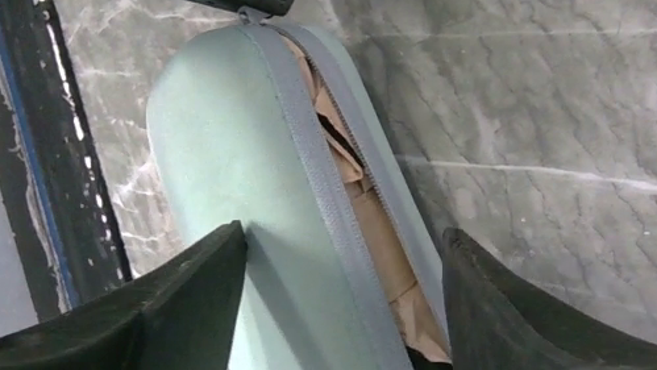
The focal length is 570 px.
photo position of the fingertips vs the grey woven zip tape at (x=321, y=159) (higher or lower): Lower.
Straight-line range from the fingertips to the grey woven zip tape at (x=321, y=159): 2cm.
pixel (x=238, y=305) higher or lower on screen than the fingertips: Lower.
